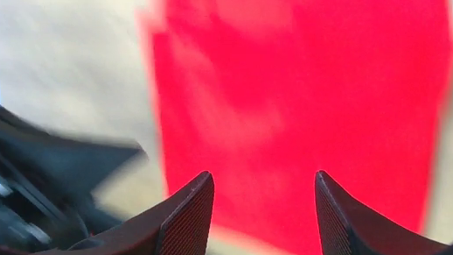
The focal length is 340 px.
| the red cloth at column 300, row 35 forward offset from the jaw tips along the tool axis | 5.6 inches |
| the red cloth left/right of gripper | Right |
